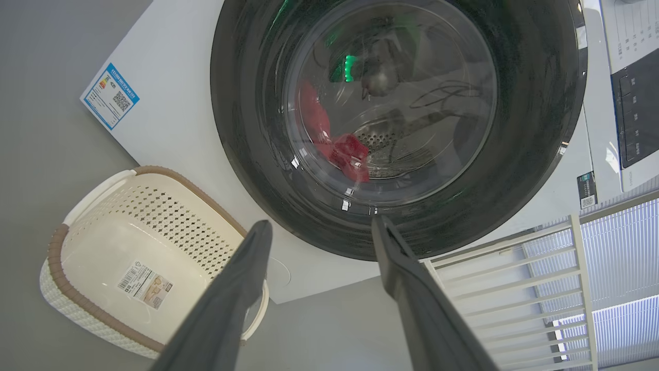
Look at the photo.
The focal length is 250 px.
### Which one is more in the foreground, the small blue label at <110, 99> or the white railing?
the small blue label

### Grasp planning: width of the small blue label at <110, 99>?
~6.5 centimetres

### Length of the straight line joining the small blue label at <110, 99> and the white railing at <484, 276>?
~173.6 centimetres

